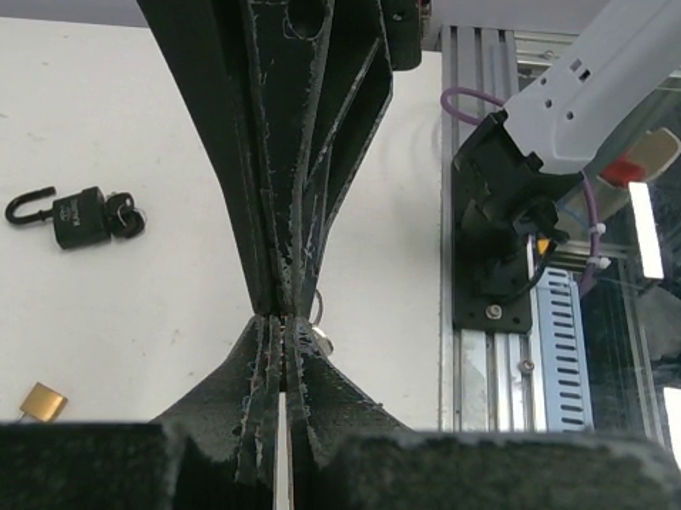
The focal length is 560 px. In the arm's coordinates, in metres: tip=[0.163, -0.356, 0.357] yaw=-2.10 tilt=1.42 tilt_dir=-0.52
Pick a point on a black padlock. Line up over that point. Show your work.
Black padlock: pixel (87, 218)
Going straight down, the gripper lands at: (294, 504)
Error right in the image ≈ -0.200 m
Error up in the image ≈ 0.247 m
Image right, in the arm's axes = (cos(yaw), sin(yaw)) = (cos(-2.10), sin(-2.10)) = (-0.505, -0.863)
Image up, in the arm's axes = (-sin(yaw), cos(yaw)) = (0.863, -0.505)
Move = error right × image right + error up × image up = -0.200 × (-0.505, -0.863) + 0.247 × (0.863, -0.505) = (0.314, 0.048) m
Goal = tip + move = (0.163, -0.356) + (0.314, 0.048) = (0.477, -0.308) m
Distance to move = √(0.314² + 0.048²) = 0.318 m
Lined up already (within 0.02 m)? 0.318 ≥ 0.02, so no
